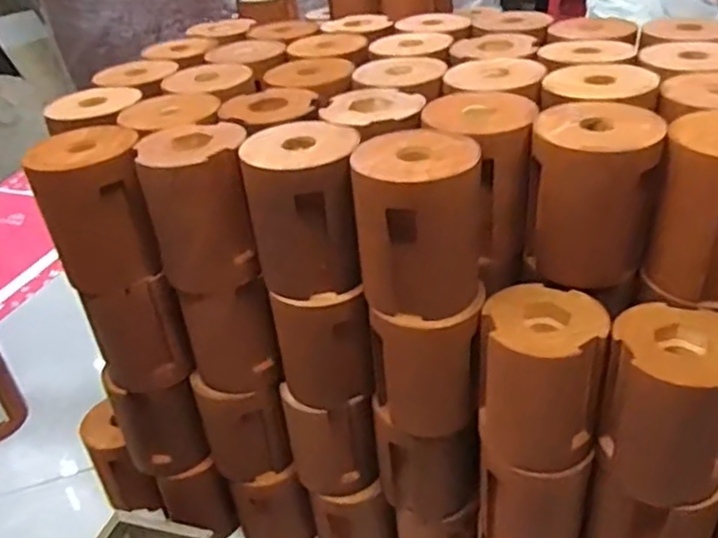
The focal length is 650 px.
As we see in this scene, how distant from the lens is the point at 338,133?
0.441m

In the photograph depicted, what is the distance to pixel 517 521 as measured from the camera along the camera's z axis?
473 millimetres

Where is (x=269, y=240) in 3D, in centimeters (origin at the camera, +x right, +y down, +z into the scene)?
(-6.1, -2.0, 44.4)

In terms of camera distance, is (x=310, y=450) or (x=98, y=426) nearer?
(x=310, y=450)

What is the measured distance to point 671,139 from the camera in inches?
15.43

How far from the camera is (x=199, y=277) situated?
0.470m

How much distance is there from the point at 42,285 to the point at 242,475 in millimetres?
663

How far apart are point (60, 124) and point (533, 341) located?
0.394 metres

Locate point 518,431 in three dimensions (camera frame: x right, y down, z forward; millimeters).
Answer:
(103, 105, 423)

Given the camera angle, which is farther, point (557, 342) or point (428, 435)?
point (428, 435)

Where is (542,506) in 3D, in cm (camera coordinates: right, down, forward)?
(12.8, 16.5, 45.5)

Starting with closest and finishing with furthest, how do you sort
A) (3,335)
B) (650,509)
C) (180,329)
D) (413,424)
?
1. (650,509)
2. (413,424)
3. (180,329)
4. (3,335)

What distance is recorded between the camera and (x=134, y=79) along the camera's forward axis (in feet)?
1.974

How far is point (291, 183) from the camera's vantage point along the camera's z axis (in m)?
0.402

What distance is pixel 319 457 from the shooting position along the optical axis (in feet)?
1.798

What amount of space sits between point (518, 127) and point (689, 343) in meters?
0.170

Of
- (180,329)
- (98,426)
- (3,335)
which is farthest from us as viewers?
(3,335)

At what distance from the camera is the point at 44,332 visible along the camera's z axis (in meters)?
1.065

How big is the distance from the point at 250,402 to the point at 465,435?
17.1cm

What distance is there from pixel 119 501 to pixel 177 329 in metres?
0.252

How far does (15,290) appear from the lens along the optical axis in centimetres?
106.8

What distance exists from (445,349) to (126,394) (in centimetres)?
27.4

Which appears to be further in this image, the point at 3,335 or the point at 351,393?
the point at 3,335
